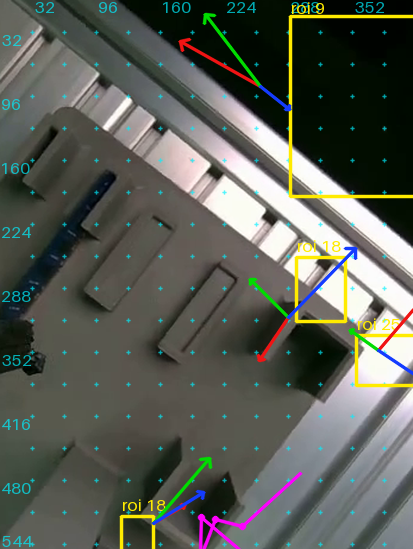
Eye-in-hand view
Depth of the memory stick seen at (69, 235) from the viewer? Looks like 238 millimeters.
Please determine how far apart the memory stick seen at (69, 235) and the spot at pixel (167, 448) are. I'd say 123 millimeters.
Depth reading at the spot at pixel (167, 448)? 248 millimeters or so.
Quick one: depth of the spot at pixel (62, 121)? I'd say 261 millimeters.
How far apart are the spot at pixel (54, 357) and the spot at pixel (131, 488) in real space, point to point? Roughly 83 millimeters.
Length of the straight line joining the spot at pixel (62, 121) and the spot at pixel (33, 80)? Straight line: 30 millimeters.
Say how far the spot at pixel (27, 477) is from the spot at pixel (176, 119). That's roughly 212 millimeters.
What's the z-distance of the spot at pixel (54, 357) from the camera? Around 250 millimeters.
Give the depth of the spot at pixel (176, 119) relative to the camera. I'd say 269 millimeters.
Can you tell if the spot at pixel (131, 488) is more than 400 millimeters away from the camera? no
